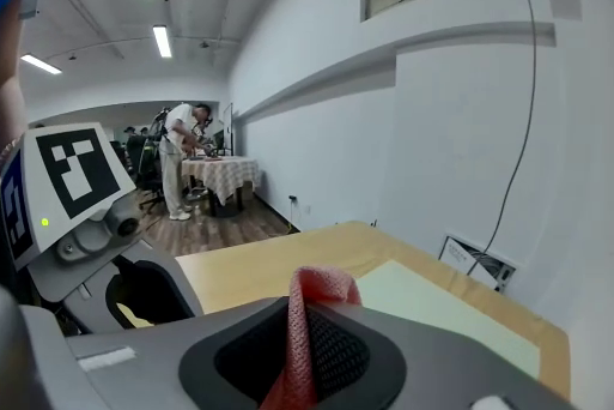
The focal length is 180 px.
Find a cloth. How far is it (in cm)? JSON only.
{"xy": [228, 174], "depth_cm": 196.4}
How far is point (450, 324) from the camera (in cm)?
14.1
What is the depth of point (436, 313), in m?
0.159
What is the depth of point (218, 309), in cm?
23.0
